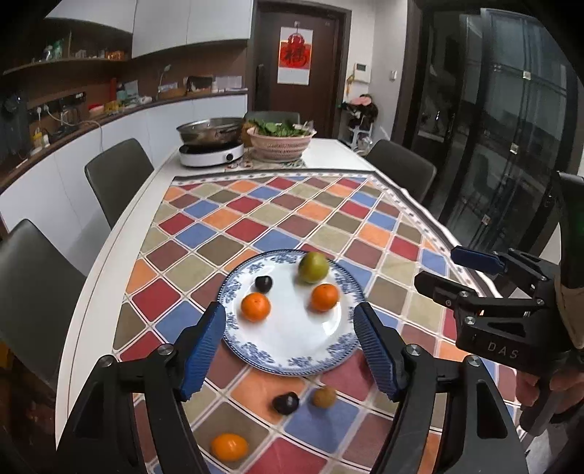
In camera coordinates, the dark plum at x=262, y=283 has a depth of 32.6 cm.
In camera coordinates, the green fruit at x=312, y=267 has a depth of 33.0 cm.
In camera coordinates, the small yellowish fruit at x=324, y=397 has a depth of 20.4 cm.
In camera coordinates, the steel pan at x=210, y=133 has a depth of 64.0 cm.
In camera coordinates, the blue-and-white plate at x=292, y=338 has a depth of 28.0 cm.
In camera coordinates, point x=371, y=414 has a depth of 20.2 cm.
